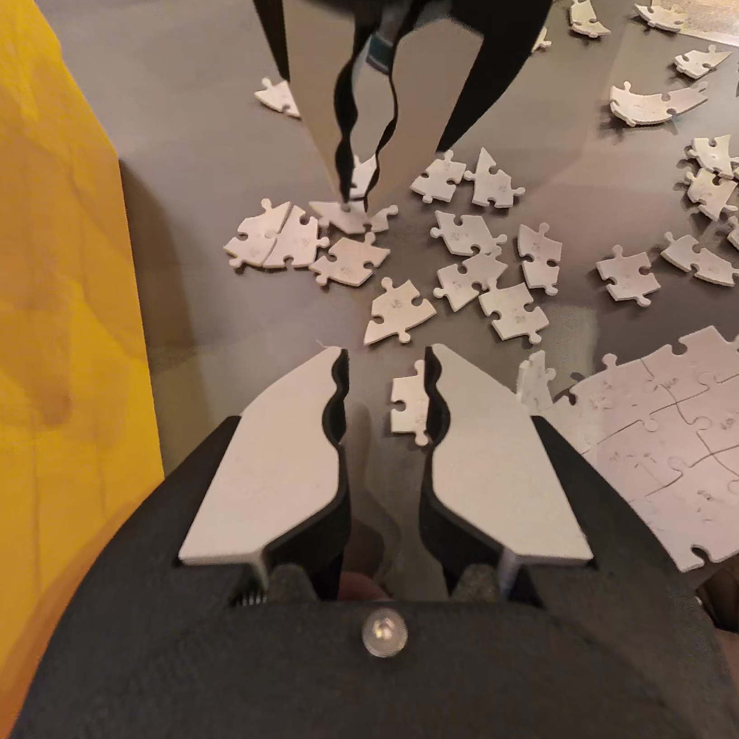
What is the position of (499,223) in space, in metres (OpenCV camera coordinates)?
(0.076, -0.083, 0.208)

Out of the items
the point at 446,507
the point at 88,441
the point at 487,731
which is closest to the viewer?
the point at 487,731

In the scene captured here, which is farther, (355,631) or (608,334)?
(608,334)

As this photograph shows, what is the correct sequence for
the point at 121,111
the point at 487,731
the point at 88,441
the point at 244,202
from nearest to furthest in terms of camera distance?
the point at 487,731 < the point at 88,441 < the point at 244,202 < the point at 121,111

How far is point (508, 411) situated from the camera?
3.61 inches

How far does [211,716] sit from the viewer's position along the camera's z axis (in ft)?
0.137

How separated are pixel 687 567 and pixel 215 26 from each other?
0.406 metres

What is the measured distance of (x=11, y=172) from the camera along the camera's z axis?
108 millimetres

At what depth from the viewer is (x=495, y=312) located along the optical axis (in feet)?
0.609

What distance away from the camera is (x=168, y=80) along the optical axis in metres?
0.245

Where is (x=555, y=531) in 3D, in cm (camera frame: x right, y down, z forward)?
(3.4, 2.9, 6.3)

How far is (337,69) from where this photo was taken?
132 millimetres

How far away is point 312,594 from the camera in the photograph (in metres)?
0.056

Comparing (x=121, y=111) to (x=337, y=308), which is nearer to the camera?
(x=337, y=308)

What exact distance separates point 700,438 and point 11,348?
23.7cm

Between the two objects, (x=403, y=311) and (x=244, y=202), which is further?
(x=244, y=202)

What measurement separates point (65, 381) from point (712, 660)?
14.8 cm

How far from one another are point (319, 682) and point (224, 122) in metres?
0.279

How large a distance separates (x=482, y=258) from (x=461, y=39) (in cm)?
9.9

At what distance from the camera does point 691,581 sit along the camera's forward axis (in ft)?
0.458

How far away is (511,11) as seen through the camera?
0.102m

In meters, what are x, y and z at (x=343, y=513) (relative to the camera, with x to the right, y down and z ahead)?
(-0.005, 0.029, 0.072)

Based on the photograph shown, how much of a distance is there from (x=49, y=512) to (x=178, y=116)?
243 mm
